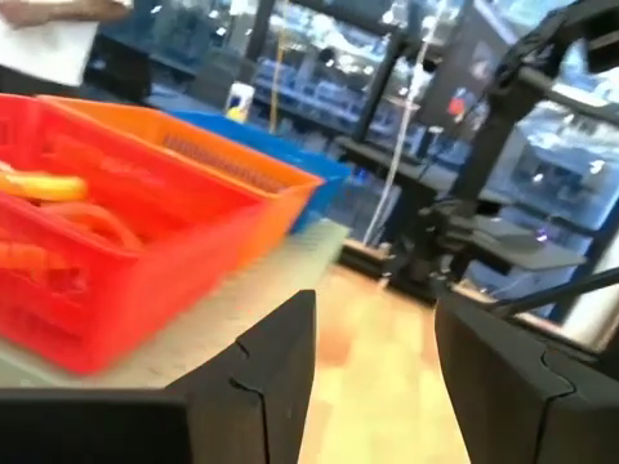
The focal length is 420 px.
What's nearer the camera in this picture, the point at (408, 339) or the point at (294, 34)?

the point at (408, 339)

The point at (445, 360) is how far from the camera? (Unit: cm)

9.5 cm

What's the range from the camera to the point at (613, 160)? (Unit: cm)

232.5 cm

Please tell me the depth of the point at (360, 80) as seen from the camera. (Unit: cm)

268.5 cm

